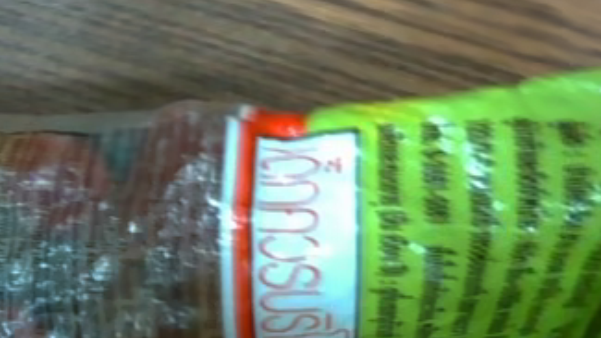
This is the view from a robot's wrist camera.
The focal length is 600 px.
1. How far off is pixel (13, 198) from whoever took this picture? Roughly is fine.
8 cm
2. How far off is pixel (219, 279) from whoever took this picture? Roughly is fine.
8 cm
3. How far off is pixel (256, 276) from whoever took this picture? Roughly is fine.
8 cm
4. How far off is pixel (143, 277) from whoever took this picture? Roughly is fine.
8 cm
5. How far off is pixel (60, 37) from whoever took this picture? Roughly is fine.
10 cm
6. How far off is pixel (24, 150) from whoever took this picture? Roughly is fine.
8 cm
